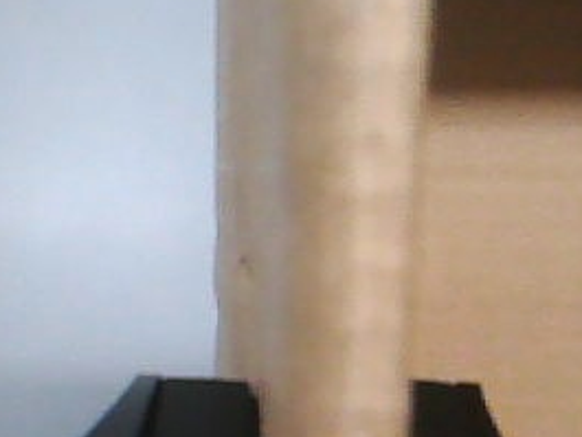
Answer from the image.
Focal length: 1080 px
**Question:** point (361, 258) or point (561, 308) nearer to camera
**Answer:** point (361, 258)

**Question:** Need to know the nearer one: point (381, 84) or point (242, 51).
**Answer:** point (381, 84)

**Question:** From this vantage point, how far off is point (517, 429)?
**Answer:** 31.4 centimeters

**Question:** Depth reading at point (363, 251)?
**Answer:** 8.1 centimeters

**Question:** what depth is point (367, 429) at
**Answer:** 8.3 centimeters

